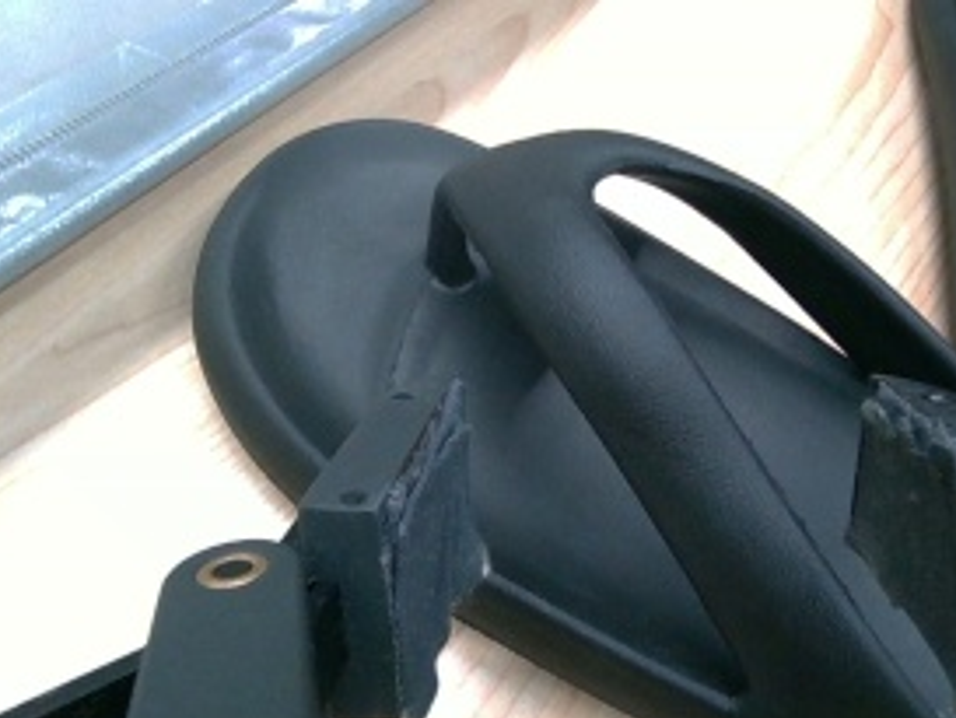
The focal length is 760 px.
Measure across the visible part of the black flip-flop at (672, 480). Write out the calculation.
True size ≈ 11.7 cm
Endpoints: (568, 674), (812, 224)
Size in pixels = √((812 − 568)² + (674 − 224)²) = 512 px
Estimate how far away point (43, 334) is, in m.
0.181
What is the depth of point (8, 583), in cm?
15.5
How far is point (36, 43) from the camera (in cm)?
21.7
